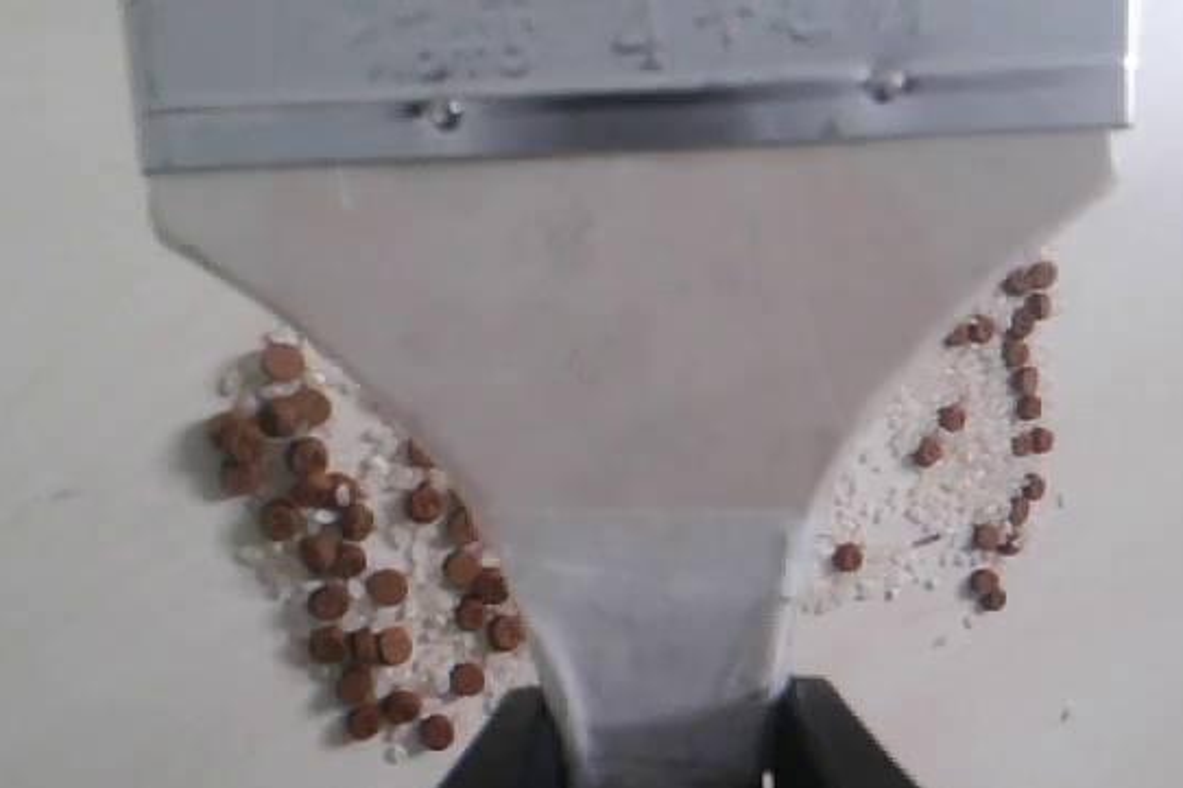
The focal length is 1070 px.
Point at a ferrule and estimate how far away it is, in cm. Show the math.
Pixel: (614, 108)
Opposite edges: (134, 87), (1129, 87)
Size in the image = 1129 - 134 = 995 px
Physical size: about 9.2 cm
Distance = focal length * physical size / size in the image = 1070 * 9.2 / 995 = 9.9 cm
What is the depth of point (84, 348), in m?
0.19
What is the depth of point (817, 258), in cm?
10.3
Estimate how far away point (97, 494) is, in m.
0.20
